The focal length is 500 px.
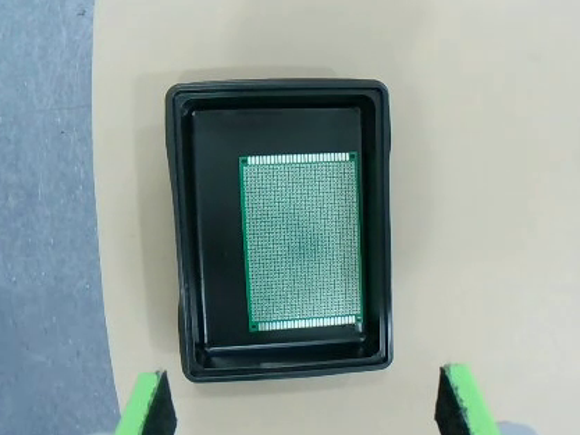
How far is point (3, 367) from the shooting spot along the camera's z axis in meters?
1.172

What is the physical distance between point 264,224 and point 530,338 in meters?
0.233

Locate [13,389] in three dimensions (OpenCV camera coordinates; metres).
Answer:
(-0.765, 0.470, 1.180)

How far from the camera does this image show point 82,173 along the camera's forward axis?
1153 mm

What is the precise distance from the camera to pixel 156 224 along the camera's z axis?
1.084ft

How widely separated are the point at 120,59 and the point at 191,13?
0.058m

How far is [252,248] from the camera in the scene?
13.21 inches

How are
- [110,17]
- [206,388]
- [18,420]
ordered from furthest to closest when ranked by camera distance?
[18,420]
[206,388]
[110,17]

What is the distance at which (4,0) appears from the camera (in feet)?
3.577

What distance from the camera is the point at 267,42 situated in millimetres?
329

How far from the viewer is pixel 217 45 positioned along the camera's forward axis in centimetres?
32.5

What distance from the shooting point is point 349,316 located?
0.345 metres

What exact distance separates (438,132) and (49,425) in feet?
4.320

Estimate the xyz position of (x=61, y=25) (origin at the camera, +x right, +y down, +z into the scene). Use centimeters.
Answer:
(-57.8, -48.4, 111.4)

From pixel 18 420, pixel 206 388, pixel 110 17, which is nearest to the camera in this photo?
pixel 110 17

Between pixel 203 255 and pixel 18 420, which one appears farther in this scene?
pixel 18 420

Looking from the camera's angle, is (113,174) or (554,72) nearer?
(113,174)

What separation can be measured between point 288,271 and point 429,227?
105 millimetres

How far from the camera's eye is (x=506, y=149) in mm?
352

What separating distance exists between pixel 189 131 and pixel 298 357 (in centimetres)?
16.7

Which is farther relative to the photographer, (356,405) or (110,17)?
(356,405)

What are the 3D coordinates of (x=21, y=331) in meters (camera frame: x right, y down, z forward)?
(-0.709, 0.297, 1.170)

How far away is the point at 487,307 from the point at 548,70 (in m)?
0.195
